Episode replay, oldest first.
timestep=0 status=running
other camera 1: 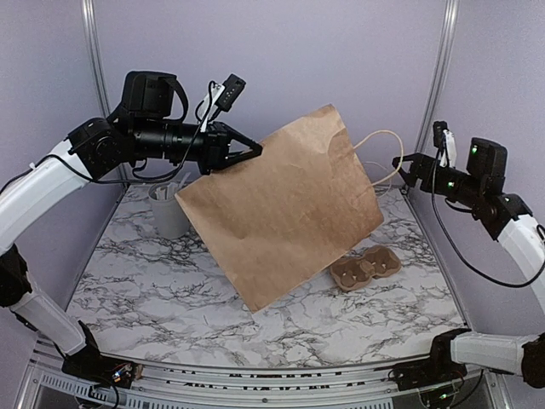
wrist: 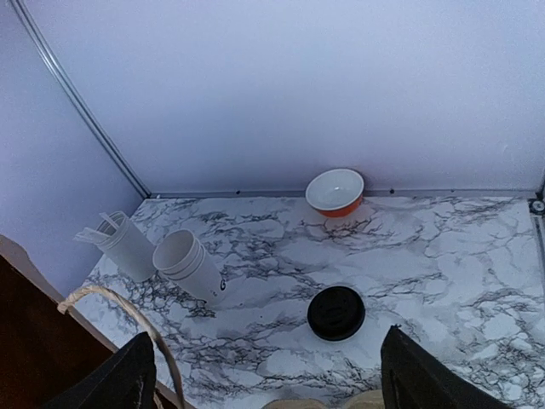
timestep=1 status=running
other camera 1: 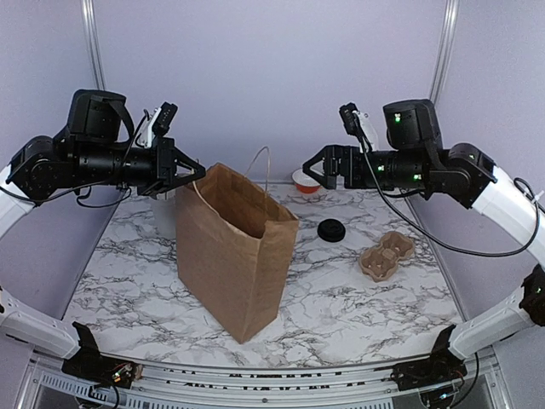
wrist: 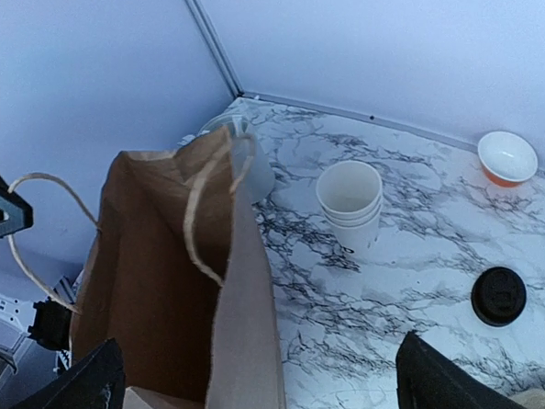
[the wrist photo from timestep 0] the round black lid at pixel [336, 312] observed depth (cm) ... 41.2
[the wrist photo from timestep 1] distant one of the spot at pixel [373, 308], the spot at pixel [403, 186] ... spot at pixel [403, 186]
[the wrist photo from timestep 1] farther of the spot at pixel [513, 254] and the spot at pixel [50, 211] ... spot at pixel [50, 211]
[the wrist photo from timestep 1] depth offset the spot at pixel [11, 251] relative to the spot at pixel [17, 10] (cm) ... 16.1
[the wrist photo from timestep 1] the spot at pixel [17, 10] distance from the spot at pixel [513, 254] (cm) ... 101.5
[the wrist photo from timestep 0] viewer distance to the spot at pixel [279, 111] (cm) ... 56.9
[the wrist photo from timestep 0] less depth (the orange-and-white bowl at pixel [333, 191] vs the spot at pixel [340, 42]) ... spot at pixel [340, 42]
